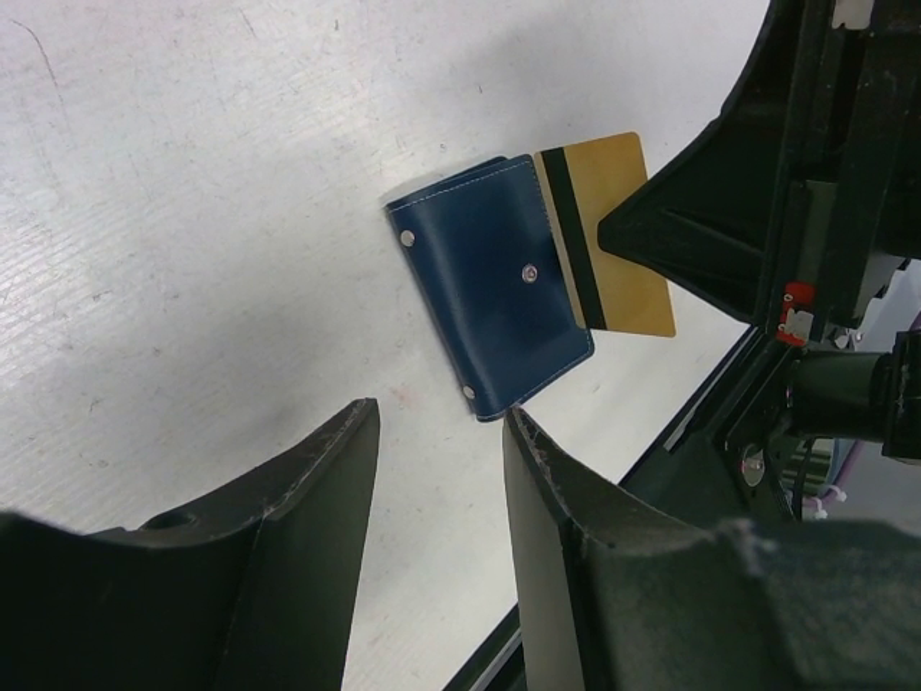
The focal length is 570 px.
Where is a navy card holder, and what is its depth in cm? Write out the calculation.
Location: (475, 236)
Edge pixels: (455, 176), (544, 386)
Apparent span = √((544 − 455)² + (386 − 176)²) = 228 px
Physical span ≈ 10.3 cm
Distance = focal length × physical span ÷ apparent span = 570 × 10.3 ÷ 228 = 25.8 cm
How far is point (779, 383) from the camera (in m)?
0.399
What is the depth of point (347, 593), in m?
0.115
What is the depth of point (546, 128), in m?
0.290
